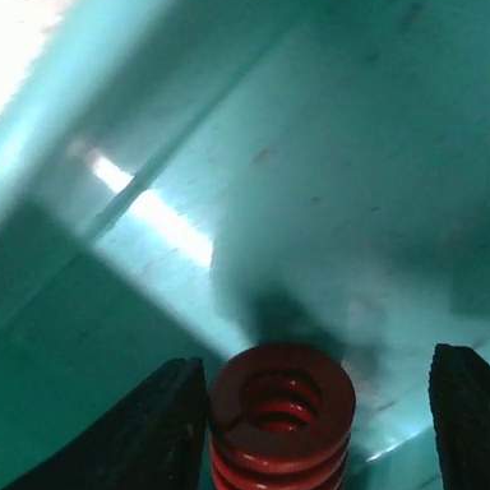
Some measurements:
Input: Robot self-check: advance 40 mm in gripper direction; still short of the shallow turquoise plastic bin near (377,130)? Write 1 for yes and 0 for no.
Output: 0
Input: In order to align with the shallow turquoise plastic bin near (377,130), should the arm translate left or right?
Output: right
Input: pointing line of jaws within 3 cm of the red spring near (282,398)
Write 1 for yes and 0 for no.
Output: 1
